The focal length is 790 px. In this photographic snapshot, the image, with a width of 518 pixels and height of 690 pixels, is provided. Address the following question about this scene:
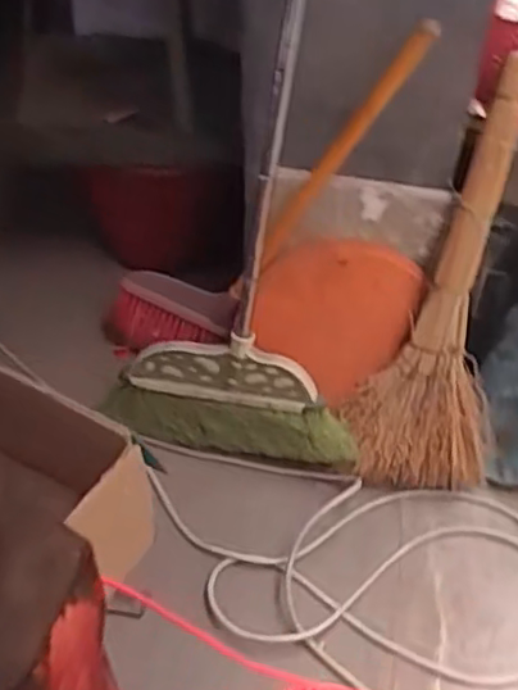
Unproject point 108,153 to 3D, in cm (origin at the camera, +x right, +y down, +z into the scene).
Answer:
(-21.3, -27.4, 113.6)

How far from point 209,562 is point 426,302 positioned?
1.354ft

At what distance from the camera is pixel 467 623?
0.939 meters

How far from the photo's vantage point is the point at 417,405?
997 mm

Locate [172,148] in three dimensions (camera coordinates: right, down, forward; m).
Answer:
(-0.118, -0.272, 1.091)

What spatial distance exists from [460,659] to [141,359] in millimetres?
534

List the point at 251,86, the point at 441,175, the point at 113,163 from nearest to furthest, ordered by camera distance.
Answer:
the point at 251,86
the point at 441,175
the point at 113,163

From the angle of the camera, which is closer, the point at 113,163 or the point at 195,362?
the point at 195,362

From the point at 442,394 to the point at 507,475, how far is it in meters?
0.167

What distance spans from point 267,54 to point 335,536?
0.593 metres

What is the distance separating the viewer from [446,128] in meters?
0.936

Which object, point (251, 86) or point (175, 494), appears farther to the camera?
point (175, 494)

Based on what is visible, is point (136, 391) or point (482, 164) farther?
point (136, 391)

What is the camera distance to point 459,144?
0.947 meters

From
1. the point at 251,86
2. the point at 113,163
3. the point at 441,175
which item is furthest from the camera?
the point at 113,163

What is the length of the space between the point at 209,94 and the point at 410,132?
568mm

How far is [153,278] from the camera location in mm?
1142

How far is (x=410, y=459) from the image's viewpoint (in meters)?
1.008

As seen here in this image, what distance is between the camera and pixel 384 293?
100.0 cm

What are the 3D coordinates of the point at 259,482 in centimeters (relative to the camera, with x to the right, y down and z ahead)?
(0.2, 17.9, 103.9)

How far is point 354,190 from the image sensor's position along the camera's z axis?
3.244ft

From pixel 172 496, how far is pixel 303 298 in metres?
0.301

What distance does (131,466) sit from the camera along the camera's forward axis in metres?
0.633
